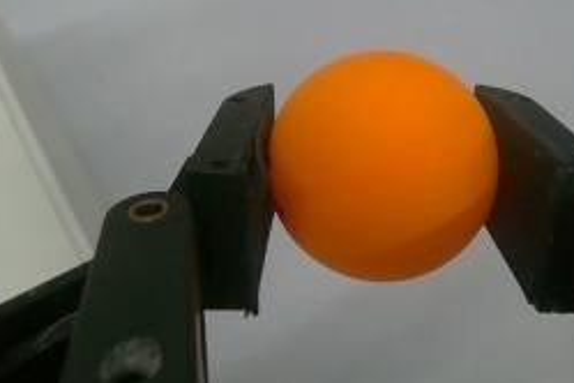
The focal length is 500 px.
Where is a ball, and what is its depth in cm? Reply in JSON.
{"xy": [409, 211], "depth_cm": 8.0}
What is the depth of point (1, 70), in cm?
12.1
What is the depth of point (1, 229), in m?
0.199
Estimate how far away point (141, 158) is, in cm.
22.0
